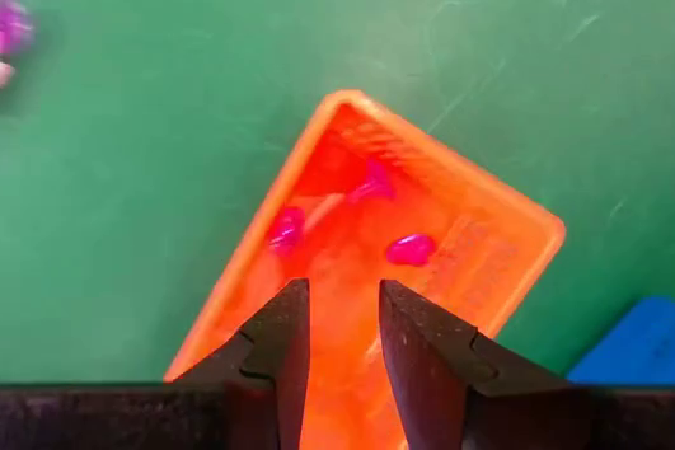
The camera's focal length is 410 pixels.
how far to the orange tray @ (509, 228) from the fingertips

10.8 centimeters

